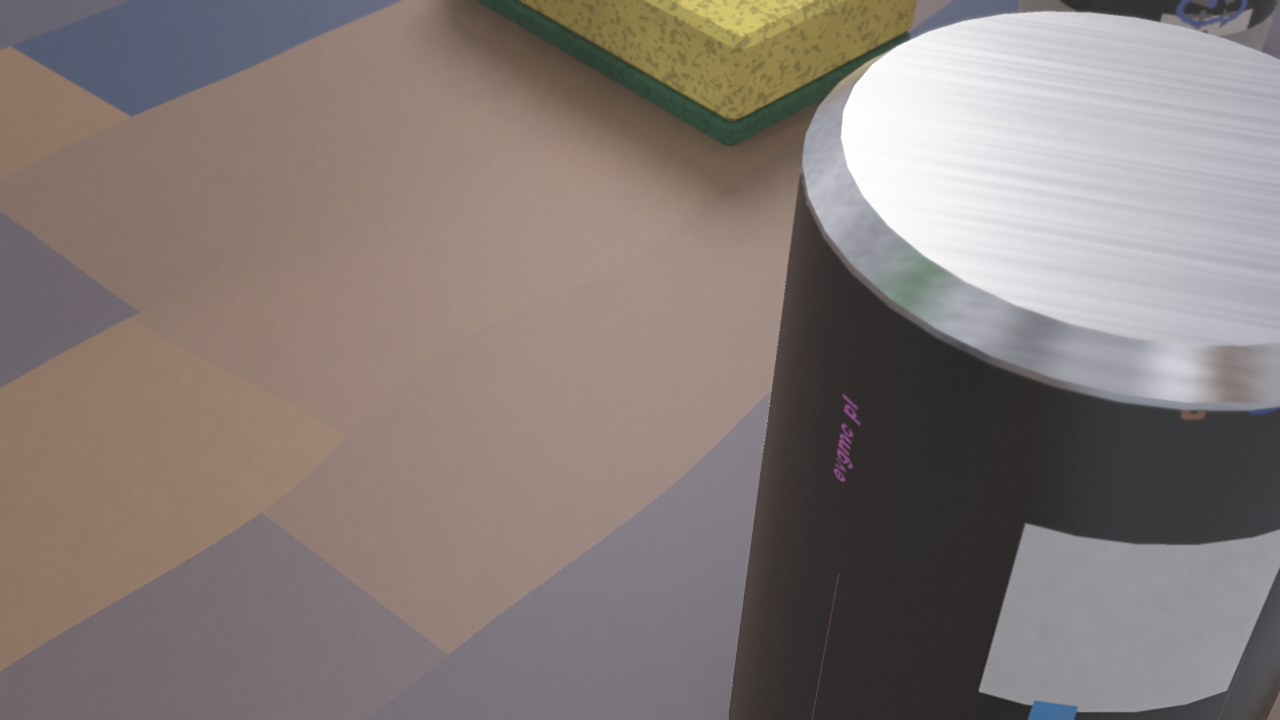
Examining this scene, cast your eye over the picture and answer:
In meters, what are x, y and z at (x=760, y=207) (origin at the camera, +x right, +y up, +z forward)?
(0.026, 0.033, 0.374)

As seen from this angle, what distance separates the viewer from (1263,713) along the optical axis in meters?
0.220

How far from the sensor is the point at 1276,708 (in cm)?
27.7

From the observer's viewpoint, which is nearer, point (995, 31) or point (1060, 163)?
point (1060, 163)

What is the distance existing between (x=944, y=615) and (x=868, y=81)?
0.063 meters

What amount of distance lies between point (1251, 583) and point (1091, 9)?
0.250 metres

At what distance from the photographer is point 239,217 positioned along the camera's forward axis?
0.362 meters

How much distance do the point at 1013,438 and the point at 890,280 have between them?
21 mm

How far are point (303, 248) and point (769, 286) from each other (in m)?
0.096

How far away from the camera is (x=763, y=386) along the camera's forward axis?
0.330 meters

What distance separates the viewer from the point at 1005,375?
174mm

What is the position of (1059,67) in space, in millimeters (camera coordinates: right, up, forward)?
(51, 35, 210)

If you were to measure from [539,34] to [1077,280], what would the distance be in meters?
0.264

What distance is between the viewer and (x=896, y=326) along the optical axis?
18.1 cm

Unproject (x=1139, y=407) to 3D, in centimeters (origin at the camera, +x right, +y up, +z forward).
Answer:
(4.9, -0.5, 17.1)

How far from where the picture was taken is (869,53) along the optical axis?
1.358ft

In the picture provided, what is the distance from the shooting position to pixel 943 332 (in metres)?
0.176

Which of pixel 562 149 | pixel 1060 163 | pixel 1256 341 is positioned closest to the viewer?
pixel 1256 341

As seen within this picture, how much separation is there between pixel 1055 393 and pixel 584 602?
0.426ft

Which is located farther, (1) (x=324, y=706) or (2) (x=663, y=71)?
(2) (x=663, y=71)

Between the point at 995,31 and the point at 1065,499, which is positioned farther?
the point at 995,31

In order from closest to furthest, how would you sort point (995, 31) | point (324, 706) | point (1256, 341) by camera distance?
point (1256, 341) → point (995, 31) → point (324, 706)

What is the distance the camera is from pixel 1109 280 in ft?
0.583
